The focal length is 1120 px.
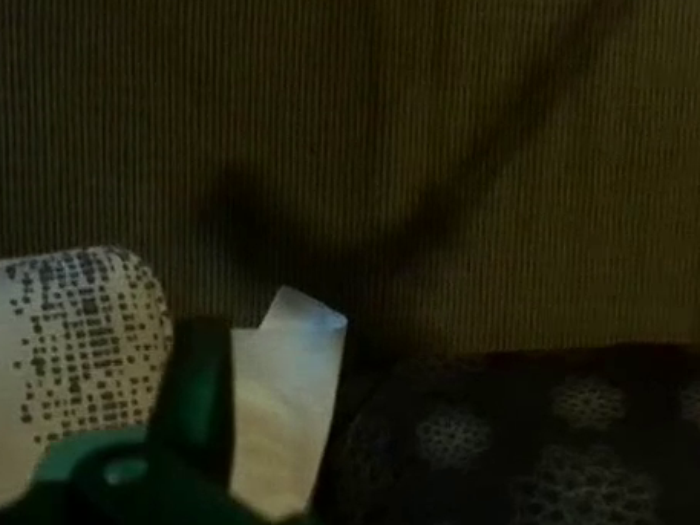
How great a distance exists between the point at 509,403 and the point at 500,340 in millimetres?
79

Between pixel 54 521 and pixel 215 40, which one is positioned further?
pixel 215 40

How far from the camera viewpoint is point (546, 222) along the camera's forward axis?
34.61 inches

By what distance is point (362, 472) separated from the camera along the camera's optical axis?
2.706ft

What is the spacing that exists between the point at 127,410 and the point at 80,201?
179mm

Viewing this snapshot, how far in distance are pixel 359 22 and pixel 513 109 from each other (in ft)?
0.455

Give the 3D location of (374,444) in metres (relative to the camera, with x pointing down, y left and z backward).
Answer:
(0.133, -0.017, -0.827)

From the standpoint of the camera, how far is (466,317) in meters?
0.884

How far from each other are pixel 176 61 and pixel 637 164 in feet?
1.198

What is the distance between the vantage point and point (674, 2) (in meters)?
0.862

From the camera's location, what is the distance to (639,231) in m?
0.893

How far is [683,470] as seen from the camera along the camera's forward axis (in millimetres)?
765

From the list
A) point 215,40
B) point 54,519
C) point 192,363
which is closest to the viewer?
point 54,519

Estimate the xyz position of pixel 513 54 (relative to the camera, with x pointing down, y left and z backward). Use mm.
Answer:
(-157, -123, -845)

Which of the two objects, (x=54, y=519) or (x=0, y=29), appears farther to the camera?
(x=0, y=29)

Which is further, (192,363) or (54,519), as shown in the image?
(192,363)

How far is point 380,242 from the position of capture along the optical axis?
0.857m

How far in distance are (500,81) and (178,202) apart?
0.846 feet

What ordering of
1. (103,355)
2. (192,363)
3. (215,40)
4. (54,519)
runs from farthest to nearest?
(215,40), (103,355), (192,363), (54,519)

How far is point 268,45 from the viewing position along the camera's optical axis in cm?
80.1

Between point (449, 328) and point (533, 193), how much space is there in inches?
4.87

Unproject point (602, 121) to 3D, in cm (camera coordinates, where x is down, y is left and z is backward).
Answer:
(-10.9, -19.5, -87.0)

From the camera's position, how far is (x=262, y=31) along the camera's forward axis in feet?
2.618
